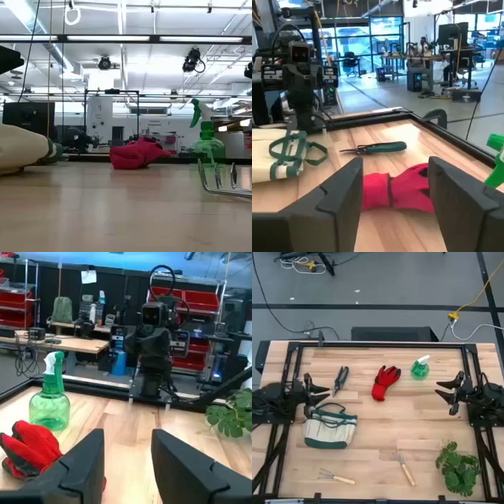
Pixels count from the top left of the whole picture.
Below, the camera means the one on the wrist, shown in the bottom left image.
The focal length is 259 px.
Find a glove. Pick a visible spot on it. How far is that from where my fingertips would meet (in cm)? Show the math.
Where the fingertips would meet: at (129, 442), depth ≈ 11.0 cm
Glove: at (31, 450), depth ≈ 36.2 cm
Ahead = object depth - fingertip depth = 36.2 - 11.0 = 25.2 cm
Right of the fingertips ≈ -11.4 cm
Down from the fingertips ≈ 5.4 cm
Straight-line distance = √(ahead² + right² + down²) = √(25.2² + (-11.4)² + 5.4²) = 28.2 cm
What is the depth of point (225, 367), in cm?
443.1
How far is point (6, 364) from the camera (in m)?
4.266
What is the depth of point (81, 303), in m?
4.888
